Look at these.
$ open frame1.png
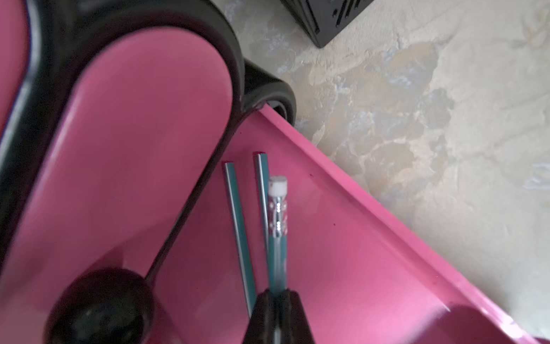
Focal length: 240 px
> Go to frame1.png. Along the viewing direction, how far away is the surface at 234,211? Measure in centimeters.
Roughly 14.7 centimeters.
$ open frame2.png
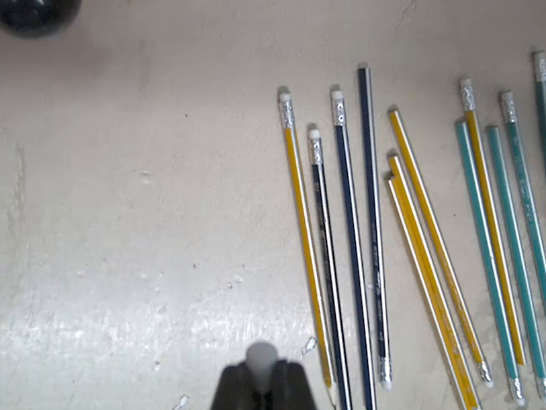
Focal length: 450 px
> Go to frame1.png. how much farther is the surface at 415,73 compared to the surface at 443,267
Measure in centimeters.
The surface at 415,73 is 4.2 centimeters farther back.
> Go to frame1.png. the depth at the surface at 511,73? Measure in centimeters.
Estimated at 10.7 centimeters.
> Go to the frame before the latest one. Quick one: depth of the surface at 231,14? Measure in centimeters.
About 18.2 centimeters.
